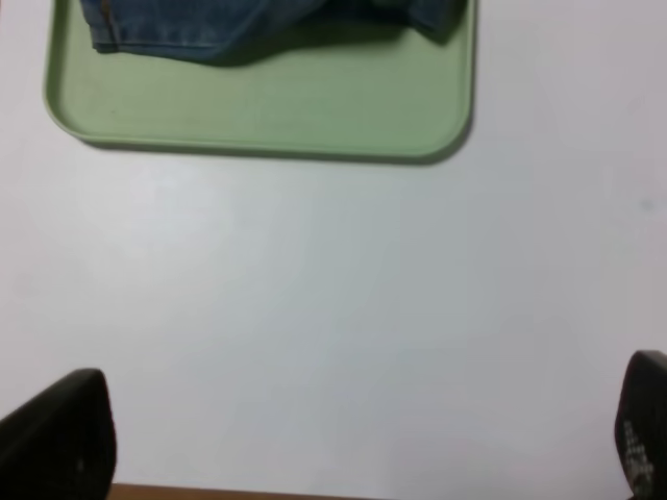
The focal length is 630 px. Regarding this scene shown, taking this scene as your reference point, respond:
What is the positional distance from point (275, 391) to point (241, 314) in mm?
52

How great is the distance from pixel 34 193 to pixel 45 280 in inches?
2.21

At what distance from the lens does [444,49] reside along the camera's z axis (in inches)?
15.86

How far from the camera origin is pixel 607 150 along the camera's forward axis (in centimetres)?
39.6

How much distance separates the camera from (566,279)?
392 mm

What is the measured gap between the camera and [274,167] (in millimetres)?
402

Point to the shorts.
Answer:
(240, 22)

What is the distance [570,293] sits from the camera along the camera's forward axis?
391mm

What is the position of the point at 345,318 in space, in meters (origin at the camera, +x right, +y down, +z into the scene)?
(0.008, 0.043, 0.394)

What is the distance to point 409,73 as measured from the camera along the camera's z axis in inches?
15.85

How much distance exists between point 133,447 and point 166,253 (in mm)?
120

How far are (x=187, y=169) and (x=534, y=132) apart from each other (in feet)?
0.719

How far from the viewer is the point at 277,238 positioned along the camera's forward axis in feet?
1.307

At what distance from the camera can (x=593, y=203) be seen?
0.394 m

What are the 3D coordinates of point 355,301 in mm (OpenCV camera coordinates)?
(14, 33, 394)
